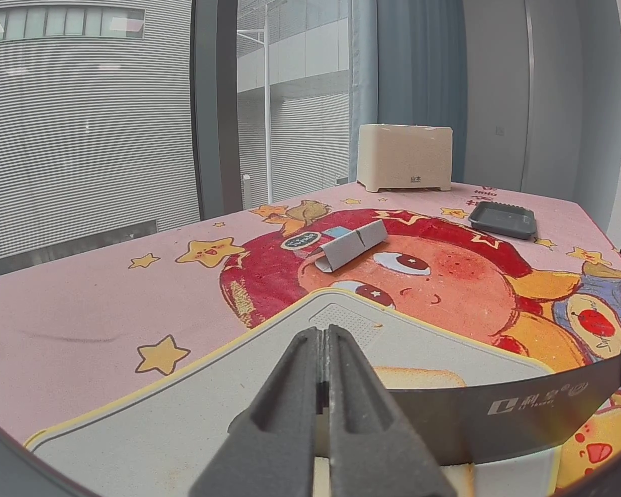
Guess how far the dark rectangular plate at [503, 219] is from the lens. [centimetres] -> about 39.7cm
Ranking pixel [496, 4] and pixel [209, 108] by distance from the camera, which comes out farther? -> pixel [496, 4]
Find the depth of pixel [154, 20]. [centimetres] -> about 50.0cm
